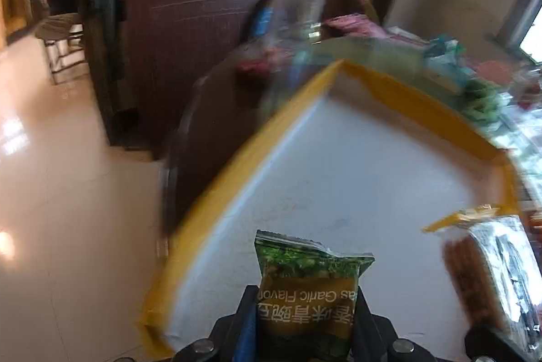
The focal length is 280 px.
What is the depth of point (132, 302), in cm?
79.9
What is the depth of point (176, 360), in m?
0.07
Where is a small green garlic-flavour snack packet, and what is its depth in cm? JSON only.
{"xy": [309, 300], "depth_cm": 9.8}
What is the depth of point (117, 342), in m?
0.71
